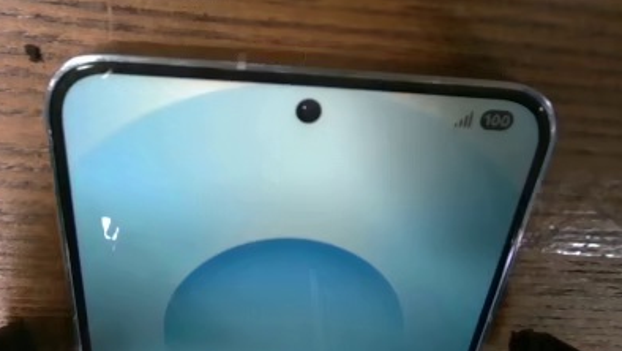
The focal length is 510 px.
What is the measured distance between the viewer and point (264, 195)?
0.076 metres

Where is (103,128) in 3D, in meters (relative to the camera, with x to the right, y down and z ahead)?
(-0.029, -0.006, 0.070)

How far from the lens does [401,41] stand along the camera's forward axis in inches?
2.97

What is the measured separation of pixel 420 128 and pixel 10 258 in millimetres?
72

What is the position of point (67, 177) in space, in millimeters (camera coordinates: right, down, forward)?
(-36, 0, 73)

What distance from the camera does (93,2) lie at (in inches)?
2.69

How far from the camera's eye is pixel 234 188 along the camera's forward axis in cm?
7.6

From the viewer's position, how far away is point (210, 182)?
7.5 centimetres

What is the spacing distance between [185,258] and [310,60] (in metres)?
0.036

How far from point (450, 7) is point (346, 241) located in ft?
0.125

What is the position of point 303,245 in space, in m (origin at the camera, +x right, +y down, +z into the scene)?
(-0.001, 0.011, 0.081)

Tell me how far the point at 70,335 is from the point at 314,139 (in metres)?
0.062

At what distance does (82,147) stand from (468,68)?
5.8cm

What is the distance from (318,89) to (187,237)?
0.101 ft

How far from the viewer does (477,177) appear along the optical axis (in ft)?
0.261

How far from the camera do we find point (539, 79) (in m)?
0.080

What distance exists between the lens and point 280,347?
0.091 metres

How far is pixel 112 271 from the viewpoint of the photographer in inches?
3.16
